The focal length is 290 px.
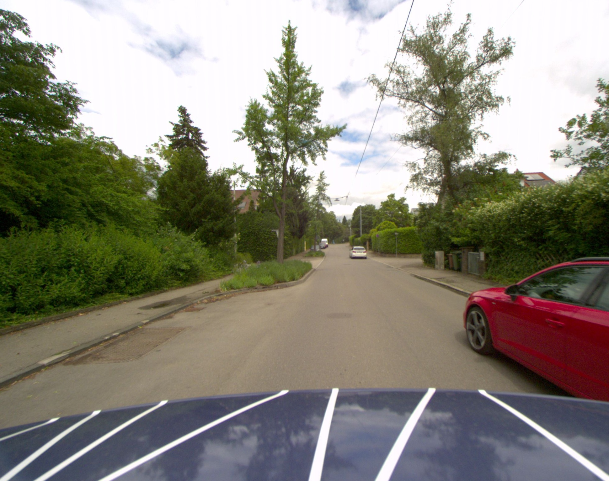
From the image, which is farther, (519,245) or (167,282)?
(167,282)

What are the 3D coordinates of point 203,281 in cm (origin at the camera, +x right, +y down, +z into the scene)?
(-439, 184, 1329)

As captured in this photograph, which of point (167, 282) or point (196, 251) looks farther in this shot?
point (196, 251)

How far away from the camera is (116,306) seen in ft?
27.0

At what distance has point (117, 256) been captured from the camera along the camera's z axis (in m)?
8.87

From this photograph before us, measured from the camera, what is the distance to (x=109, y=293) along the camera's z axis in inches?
340

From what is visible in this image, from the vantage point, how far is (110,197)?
1348 cm

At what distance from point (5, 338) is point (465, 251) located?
15192mm

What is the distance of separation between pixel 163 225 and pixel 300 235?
2925 centimetres

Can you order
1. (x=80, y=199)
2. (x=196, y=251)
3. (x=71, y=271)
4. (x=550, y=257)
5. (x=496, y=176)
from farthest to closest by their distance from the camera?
(x=496, y=176)
(x=196, y=251)
(x=80, y=199)
(x=550, y=257)
(x=71, y=271)

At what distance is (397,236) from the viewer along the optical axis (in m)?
32.0

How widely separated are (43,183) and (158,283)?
13.1 ft

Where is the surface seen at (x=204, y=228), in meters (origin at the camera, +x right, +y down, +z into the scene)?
(-6.03, -0.71, 18.53)

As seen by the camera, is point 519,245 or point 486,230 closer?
point 519,245

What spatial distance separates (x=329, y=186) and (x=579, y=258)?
33.9m

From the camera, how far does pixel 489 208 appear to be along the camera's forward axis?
10502 mm

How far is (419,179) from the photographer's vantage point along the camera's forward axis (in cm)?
1820

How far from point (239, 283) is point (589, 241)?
1041cm

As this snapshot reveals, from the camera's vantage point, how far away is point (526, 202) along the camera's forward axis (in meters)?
8.34

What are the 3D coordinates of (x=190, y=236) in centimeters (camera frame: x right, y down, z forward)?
(-561, -18, 1520)

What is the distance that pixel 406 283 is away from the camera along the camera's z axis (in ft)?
36.5

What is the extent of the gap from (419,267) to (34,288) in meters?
16.8

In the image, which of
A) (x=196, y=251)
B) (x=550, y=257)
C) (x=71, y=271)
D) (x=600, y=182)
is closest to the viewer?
(x=600, y=182)
